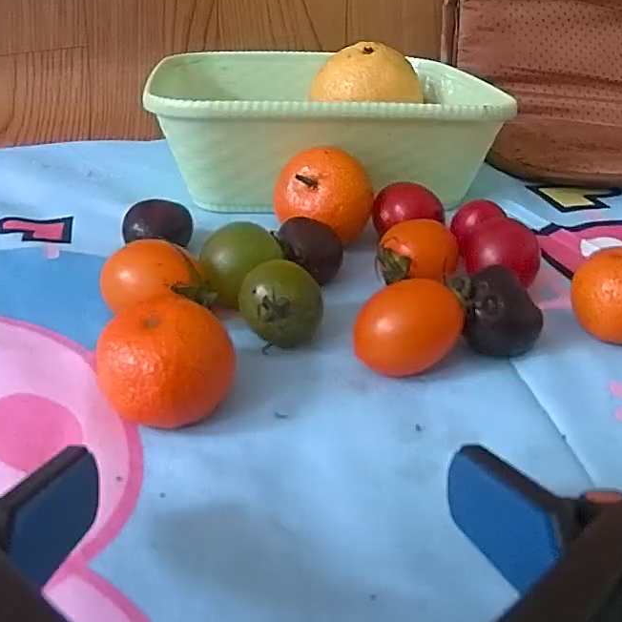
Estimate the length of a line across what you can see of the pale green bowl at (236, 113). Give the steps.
Actual size ~ 14.8 cm
Edge pixels: (162, 132), (497, 132)
Size in the image = 497 - 162 = 335 px
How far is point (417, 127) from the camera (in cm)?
29.0
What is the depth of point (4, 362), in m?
0.217
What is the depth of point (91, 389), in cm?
20.8
